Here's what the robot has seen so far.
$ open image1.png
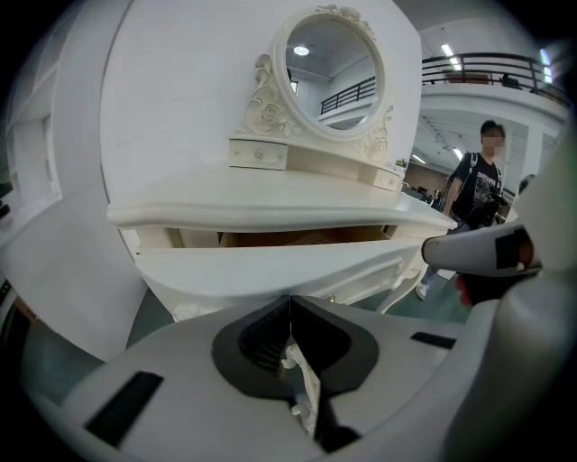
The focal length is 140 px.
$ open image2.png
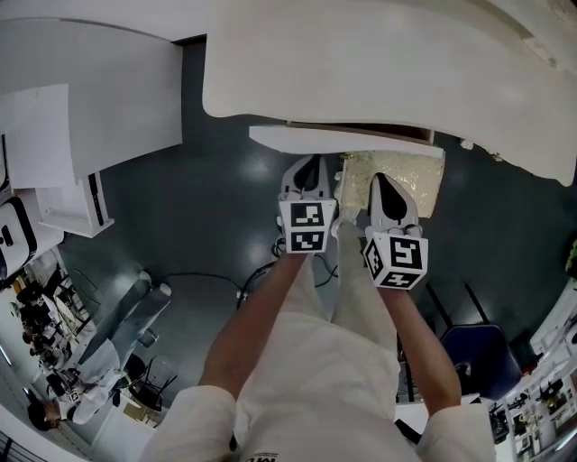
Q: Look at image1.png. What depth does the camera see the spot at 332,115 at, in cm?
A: 367.7
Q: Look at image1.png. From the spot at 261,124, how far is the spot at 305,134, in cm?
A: 16.5
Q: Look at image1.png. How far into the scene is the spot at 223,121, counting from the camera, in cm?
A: 37.5
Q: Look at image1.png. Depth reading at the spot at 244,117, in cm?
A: 38.1
